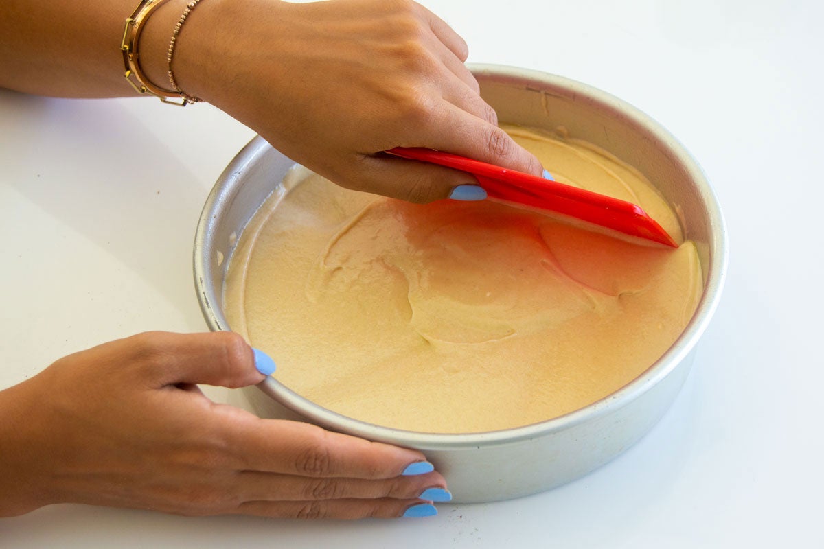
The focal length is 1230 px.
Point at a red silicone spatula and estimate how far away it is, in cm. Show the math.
Pixel: (547, 196)
Edges: (386, 152), (673, 240)
Apparent span = √((673 − 386)² + (240 − 152)²) = 300 px
Real span ≈ 13.7 cm
Distance = focal length × real span / apparent span = 1230 × 13.7 / 300 = 56.2 cm
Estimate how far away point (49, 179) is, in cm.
65.2
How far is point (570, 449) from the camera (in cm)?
49.8
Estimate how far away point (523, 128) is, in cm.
65.9
